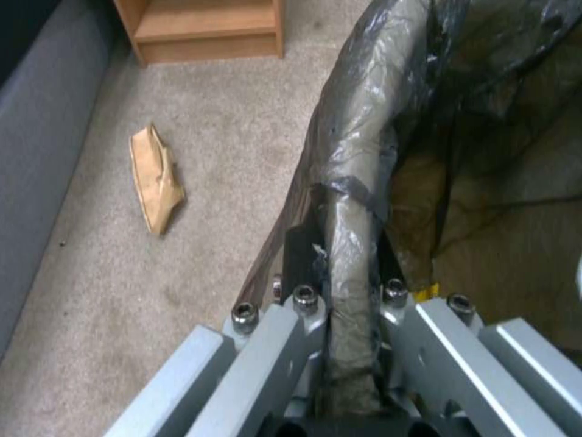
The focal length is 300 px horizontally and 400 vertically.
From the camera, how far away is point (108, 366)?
0.480 meters

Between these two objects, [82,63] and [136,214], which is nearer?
[136,214]

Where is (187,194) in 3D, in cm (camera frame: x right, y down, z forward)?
(-21.6, -3.8, 62.2)

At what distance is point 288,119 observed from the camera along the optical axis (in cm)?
69.6

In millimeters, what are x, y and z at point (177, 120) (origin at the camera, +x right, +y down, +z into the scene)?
(-276, -177, 721)

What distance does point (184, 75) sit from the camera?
79.3 centimetres

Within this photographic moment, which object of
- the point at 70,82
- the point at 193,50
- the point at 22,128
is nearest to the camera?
the point at 22,128

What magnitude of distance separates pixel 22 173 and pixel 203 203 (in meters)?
0.314

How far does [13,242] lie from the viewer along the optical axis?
0.509 metres

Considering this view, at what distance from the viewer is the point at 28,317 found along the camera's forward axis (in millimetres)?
521

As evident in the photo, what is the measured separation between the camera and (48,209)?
584 millimetres

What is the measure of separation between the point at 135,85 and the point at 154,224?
15.45 inches

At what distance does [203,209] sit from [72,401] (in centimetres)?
31.6

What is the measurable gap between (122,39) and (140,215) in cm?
51.2

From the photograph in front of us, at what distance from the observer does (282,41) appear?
79.5 cm

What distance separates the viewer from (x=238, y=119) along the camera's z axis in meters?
0.707

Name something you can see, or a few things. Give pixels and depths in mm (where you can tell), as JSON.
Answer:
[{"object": "bin", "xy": [364, 130]}, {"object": "brown paper bag", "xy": [155, 178], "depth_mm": 590}]

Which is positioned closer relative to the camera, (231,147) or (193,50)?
(231,147)
